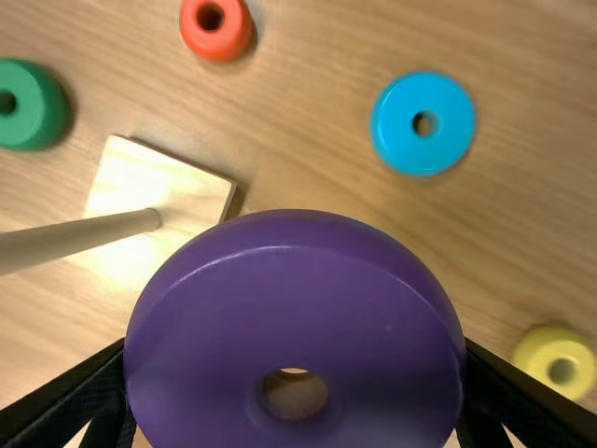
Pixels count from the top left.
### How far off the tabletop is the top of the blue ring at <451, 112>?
About 2.0 cm

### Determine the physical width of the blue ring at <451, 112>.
About 6.2 cm

